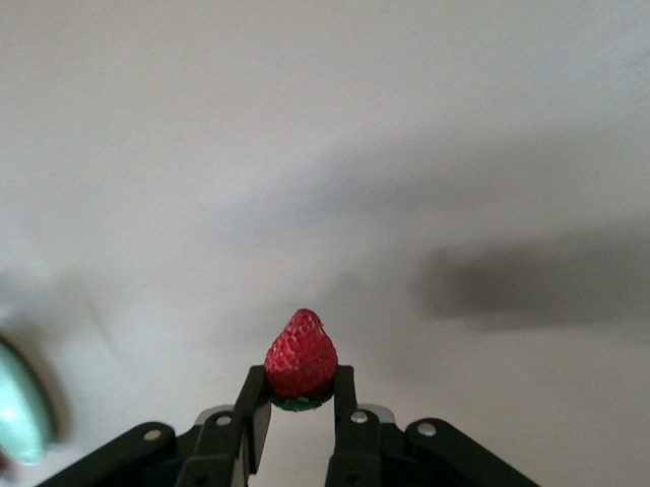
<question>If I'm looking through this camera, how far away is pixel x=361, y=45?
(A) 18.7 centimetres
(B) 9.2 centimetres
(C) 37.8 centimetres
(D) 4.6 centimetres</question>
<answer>A</answer>
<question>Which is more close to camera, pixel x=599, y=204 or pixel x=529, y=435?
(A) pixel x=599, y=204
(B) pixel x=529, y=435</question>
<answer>A</answer>
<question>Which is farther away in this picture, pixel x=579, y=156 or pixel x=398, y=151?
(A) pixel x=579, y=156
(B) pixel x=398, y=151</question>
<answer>B</answer>
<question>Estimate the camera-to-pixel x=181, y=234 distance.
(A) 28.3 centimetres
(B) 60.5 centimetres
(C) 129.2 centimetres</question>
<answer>A</answer>
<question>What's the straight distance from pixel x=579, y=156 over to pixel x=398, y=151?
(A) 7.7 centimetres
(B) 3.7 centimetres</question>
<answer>A</answer>
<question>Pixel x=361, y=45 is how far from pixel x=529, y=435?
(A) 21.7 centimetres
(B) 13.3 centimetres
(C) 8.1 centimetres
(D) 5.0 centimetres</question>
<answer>A</answer>
